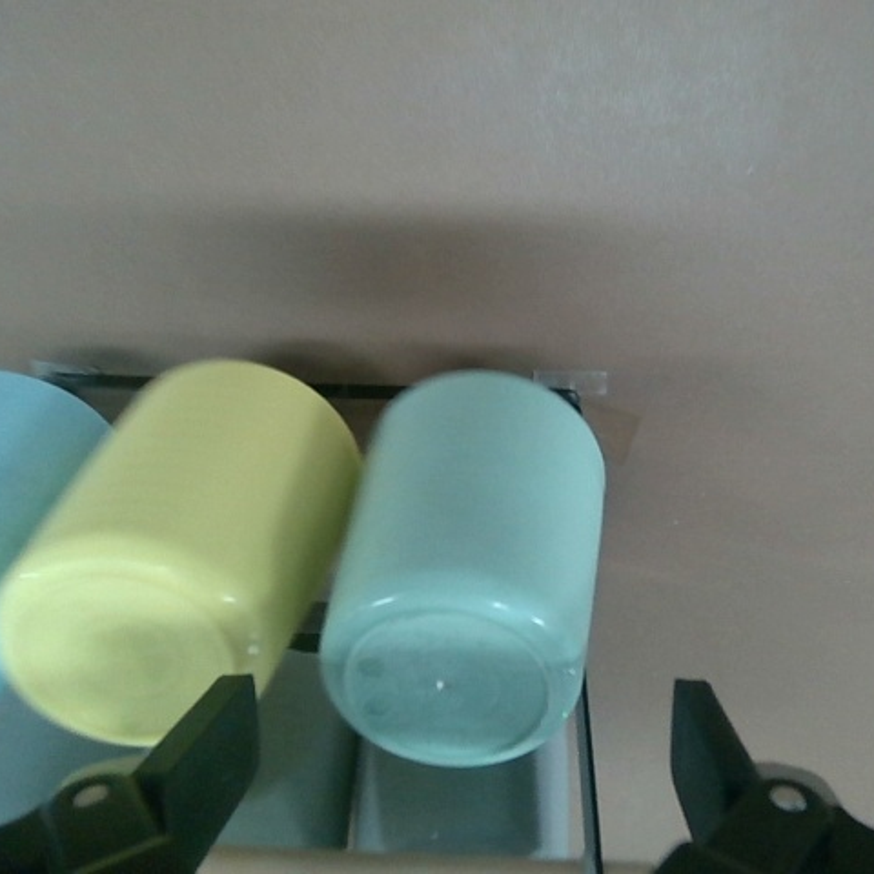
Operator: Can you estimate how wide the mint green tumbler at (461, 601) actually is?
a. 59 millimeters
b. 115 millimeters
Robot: a. 59 millimeters
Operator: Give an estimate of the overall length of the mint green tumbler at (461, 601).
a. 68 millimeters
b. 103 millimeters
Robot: b. 103 millimeters
